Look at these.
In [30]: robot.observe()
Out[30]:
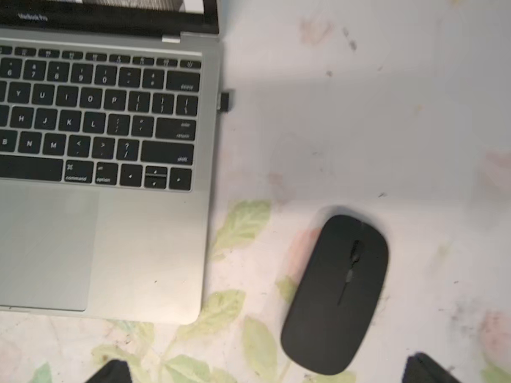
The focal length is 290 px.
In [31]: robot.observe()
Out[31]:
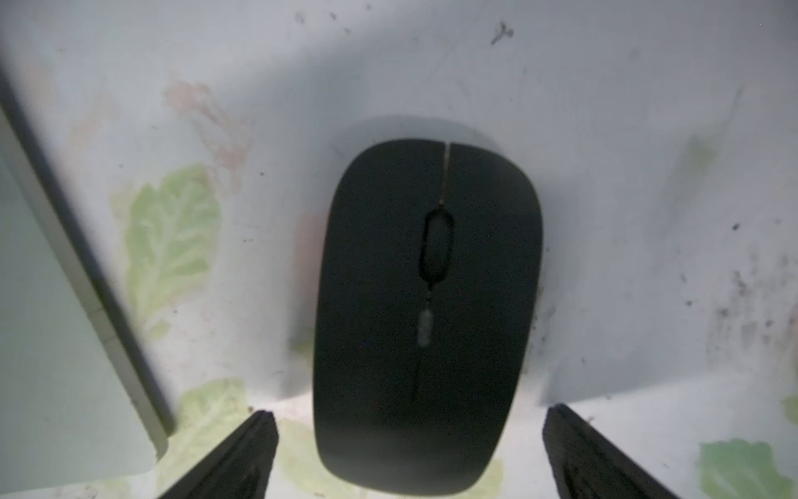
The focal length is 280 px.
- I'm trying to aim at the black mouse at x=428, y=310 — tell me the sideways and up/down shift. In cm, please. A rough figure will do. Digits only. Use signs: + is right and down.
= 1, -4
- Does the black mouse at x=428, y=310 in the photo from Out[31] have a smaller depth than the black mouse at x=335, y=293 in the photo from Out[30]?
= yes
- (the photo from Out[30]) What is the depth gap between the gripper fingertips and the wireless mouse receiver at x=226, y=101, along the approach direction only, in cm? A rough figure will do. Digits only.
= 19
